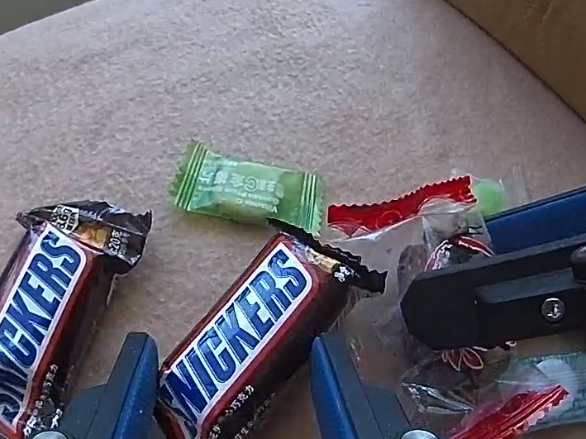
Operator: The length of the green candy at 245,191 is what, in cm? A rough figure will do. Number only.
Robot: 5
Operator: From the camera, how far is the green candy at 245,191, in cm? A rough figure will do. Number only.
Robot: 15
